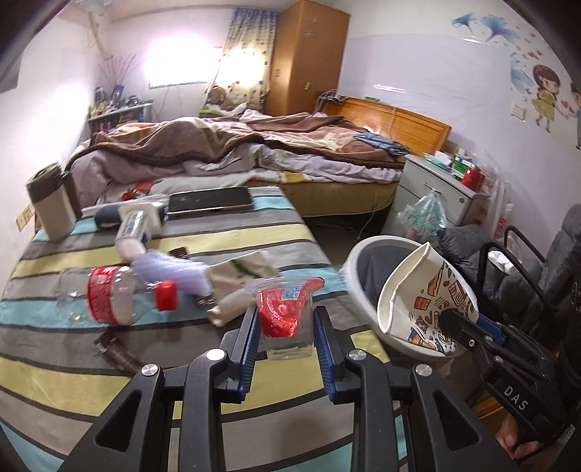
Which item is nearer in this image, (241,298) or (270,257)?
(241,298)

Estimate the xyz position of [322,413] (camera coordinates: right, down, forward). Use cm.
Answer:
(2.9, 13.5, 15.4)

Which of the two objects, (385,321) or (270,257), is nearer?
(385,321)

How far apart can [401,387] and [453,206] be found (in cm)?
95.8

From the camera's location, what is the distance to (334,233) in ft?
4.150

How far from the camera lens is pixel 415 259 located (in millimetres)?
145

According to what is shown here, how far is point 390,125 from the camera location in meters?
1.303

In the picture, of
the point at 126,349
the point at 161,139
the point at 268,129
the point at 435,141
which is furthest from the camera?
the point at 268,129

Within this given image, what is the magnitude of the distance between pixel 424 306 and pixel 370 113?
1839 millimetres

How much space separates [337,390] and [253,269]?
0.168 metres

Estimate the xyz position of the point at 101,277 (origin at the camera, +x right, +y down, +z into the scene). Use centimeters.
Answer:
(-17.8, 2.2, 15.6)

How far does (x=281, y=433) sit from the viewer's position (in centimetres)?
13.7

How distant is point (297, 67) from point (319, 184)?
67.02 inches

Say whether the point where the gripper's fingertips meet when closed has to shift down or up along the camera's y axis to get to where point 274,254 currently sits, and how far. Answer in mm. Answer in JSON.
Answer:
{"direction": "up", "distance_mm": 35}

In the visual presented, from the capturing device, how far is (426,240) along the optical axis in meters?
0.832

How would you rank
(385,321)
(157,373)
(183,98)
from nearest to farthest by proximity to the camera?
(157,373), (385,321), (183,98)

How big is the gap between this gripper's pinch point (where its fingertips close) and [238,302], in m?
0.080

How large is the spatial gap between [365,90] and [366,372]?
2.222 metres

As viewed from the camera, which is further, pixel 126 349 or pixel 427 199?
pixel 427 199

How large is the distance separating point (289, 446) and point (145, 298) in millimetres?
211

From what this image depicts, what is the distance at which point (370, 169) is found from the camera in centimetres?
97.3

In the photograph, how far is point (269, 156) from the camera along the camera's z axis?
0.852 m

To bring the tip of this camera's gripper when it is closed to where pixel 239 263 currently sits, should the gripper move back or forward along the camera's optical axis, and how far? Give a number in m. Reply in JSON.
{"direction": "forward", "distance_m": 0.081}

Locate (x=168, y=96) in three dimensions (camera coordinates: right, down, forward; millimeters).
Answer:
(-1433, -1886, 1881)

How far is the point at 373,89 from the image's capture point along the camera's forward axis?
1447 millimetres

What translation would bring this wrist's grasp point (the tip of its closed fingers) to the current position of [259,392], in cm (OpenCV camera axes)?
(-2.4, 8.3, 3.4)

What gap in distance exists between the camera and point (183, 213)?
0.349m
